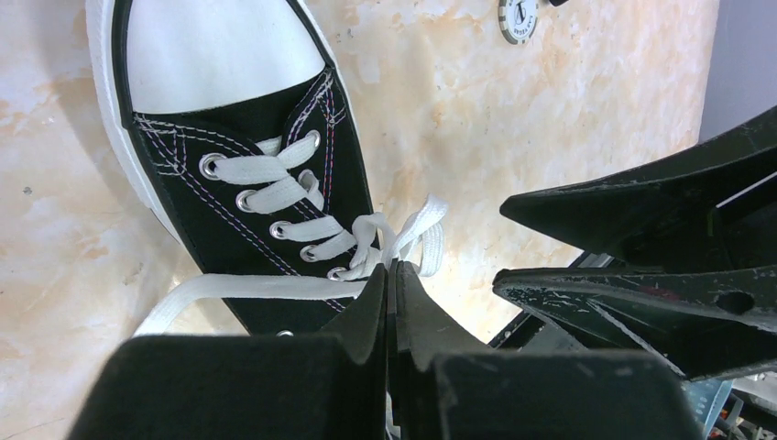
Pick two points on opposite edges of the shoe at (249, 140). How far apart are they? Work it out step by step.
Real size ≈ 8.8 cm
Endpoints: (143, 201), (343, 88)
Size in the image = sqrt((343 - 143)^2 + (201 - 88)^2) = 230 px
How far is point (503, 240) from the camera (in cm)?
32.4
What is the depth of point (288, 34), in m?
0.139
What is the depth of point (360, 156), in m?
0.183
